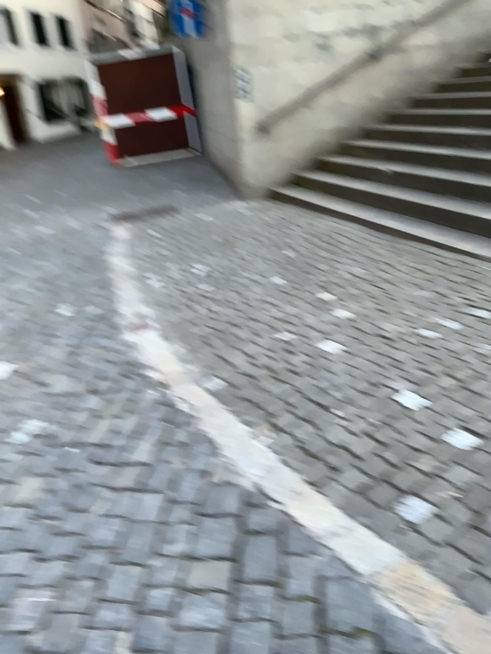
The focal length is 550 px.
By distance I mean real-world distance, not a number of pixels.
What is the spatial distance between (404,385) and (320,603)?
1.22 metres

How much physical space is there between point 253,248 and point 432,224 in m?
1.65

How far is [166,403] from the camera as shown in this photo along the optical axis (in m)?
2.71

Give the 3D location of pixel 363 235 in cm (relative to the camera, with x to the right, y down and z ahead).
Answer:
(104, -74, 480)

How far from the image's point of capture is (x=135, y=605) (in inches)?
62.9

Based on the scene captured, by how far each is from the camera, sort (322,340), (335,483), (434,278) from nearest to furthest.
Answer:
(335,483), (322,340), (434,278)

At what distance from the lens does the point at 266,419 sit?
245cm

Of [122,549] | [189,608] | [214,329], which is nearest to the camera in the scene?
[189,608]

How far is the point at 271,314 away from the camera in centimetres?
354

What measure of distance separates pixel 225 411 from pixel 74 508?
79 centimetres

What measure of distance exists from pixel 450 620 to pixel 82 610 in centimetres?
104

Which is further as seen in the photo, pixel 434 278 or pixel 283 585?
pixel 434 278

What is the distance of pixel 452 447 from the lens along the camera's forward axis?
6.97 feet

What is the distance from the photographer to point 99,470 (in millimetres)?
2262

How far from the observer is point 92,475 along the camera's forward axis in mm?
2236

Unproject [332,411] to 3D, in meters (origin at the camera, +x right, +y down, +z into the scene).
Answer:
(0.39, 0.40, 2.40)

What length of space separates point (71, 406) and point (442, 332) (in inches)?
80.4

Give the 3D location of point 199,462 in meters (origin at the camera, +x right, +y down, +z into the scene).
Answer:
(-0.18, 0.58, 2.23)

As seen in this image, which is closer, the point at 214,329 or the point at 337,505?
the point at 337,505

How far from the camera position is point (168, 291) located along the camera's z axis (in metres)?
4.18

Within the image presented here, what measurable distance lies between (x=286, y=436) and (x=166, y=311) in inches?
70.7

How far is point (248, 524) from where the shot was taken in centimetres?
188
